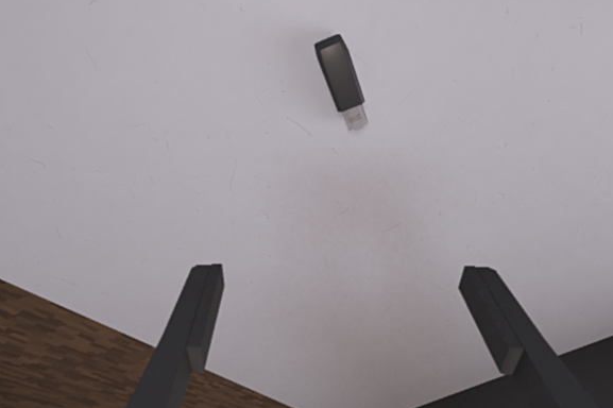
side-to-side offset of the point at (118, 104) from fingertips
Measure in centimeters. It's 10.5 cm left.
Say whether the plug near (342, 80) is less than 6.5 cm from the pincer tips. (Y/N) N
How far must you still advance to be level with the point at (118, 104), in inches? That'd be 4.8 in.
